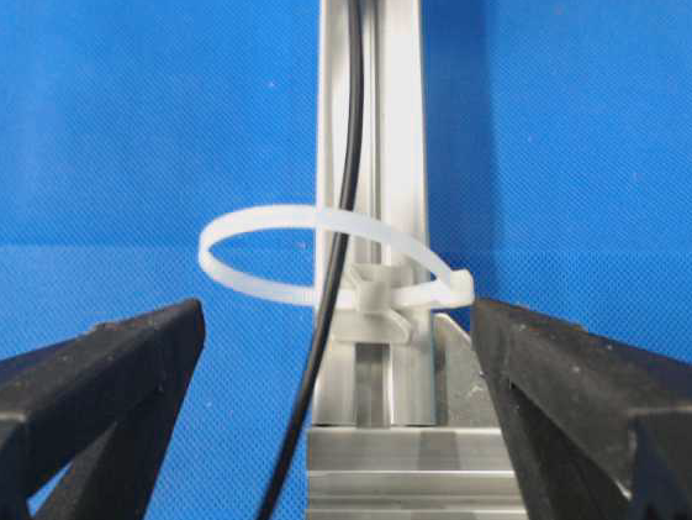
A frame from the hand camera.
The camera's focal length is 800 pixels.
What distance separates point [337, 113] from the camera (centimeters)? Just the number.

23.2

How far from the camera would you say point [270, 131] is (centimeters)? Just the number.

26.0

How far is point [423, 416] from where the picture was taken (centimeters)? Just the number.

19.0

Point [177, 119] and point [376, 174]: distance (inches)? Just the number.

3.1

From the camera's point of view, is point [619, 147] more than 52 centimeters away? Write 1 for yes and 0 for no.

0

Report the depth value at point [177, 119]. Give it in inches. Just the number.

10.4

